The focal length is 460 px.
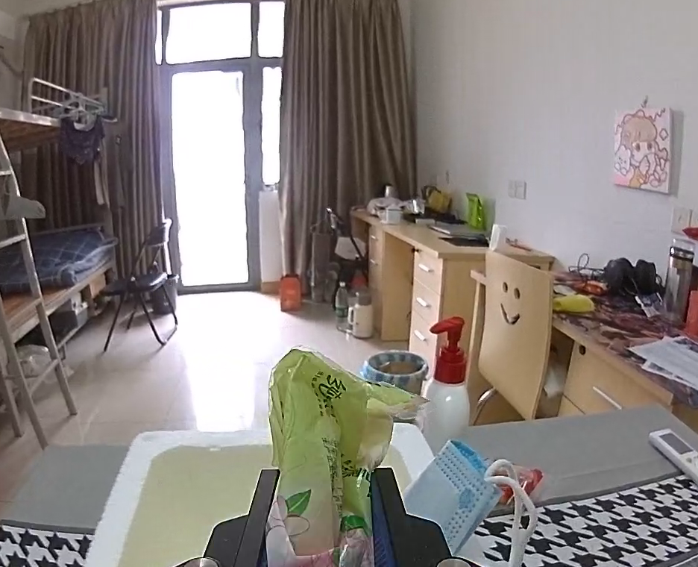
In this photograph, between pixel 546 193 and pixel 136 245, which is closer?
pixel 546 193

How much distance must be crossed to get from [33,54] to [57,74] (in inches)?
14.26

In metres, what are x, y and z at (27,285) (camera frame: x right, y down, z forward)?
(-1.947, -0.072, 2.315)

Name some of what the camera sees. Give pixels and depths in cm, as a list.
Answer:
- green plastic bag [322,442]: 9.4 cm

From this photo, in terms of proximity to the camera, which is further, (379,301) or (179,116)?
(179,116)

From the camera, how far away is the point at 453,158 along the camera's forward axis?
10.085 ft

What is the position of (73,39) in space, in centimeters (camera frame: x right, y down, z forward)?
(-227.4, -223.6, 303.7)

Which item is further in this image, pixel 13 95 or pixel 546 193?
pixel 13 95

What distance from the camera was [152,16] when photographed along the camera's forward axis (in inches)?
124.07

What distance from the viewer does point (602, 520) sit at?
38.3 cm

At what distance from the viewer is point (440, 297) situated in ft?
6.274

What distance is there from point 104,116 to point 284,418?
3677mm

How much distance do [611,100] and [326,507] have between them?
1926 mm

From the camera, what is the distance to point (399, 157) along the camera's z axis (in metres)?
3.791

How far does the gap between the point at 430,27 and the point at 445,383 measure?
3.602m

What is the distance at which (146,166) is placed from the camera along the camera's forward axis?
3413 millimetres

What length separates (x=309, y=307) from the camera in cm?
354.1

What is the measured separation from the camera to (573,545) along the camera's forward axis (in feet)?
1.157
